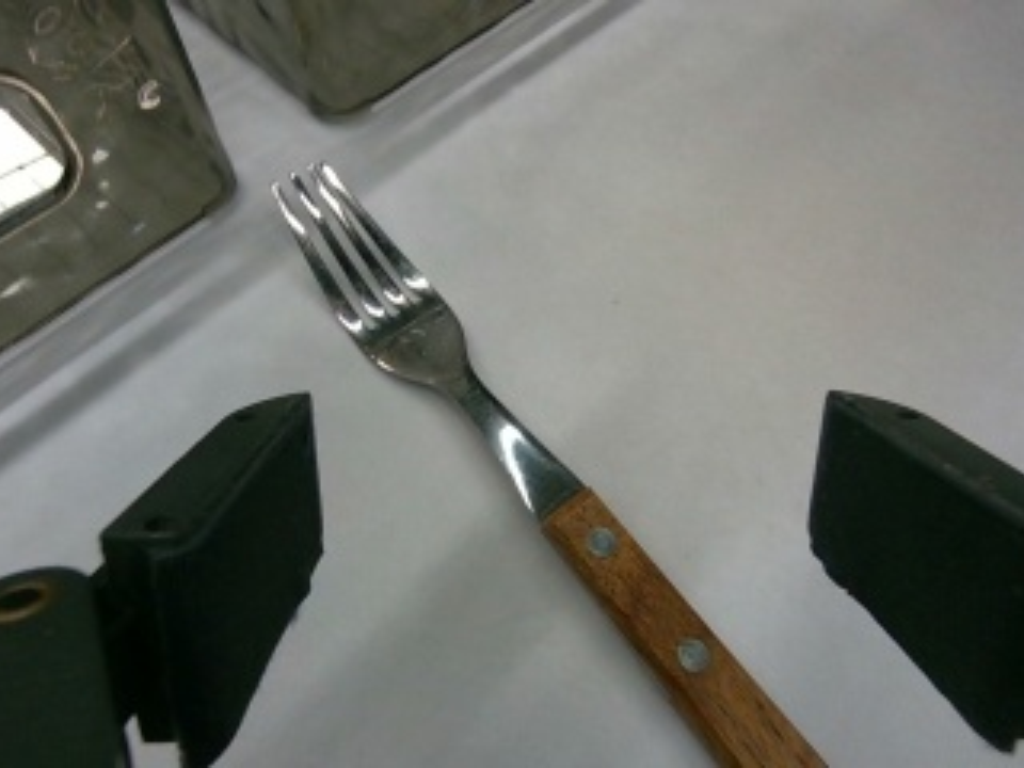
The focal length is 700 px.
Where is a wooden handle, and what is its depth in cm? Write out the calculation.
Location: (744, 728)
Edge pixels: (652, 668), (703, 625)
Span in pixels = √((703 - 652)² + (668 - 625)²) = 67 px
Physical span ≈ 1.3 cm
Distance = focal length · physical span / span in pixels = 700 · 1.3 / 67 = 13.6 cm
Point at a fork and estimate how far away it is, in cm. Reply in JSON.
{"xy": [392, 312], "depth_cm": 17.2}
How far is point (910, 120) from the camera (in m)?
0.21
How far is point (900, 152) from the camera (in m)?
0.21
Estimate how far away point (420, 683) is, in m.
0.14
